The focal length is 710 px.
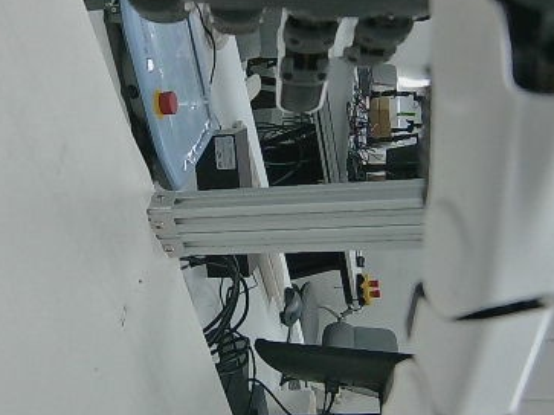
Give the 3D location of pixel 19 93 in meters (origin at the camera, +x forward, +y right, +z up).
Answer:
(0.503, -0.188, 0.083)

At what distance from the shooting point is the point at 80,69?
0.599 metres

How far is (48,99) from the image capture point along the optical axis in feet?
1.788

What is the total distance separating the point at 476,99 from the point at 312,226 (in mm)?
551

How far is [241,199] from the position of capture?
2.284 feet

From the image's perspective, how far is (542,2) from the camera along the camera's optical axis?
97 millimetres

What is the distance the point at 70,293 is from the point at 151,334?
0.623 ft

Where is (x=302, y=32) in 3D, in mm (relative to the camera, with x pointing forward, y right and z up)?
(178, 7, 44)

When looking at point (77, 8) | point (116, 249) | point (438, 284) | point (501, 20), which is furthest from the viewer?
point (116, 249)

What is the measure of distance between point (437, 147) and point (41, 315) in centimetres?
43.1

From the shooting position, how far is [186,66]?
94.1 centimetres

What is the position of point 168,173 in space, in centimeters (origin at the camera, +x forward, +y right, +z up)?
(84.8, -13.1, 4.2)

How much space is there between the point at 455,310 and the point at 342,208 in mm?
444

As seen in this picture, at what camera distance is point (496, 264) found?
0.190 metres

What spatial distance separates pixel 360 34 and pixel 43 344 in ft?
1.393

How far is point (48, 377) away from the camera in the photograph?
537 mm

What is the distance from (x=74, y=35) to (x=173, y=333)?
371 mm

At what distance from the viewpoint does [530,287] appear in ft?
0.660

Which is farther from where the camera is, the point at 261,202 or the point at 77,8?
the point at 261,202

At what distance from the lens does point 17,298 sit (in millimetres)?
496

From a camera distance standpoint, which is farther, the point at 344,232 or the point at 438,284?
the point at 344,232

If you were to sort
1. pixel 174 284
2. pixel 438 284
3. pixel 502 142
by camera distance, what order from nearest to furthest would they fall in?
pixel 502 142 → pixel 438 284 → pixel 174 284

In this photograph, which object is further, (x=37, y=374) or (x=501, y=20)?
(x=37, y=374)
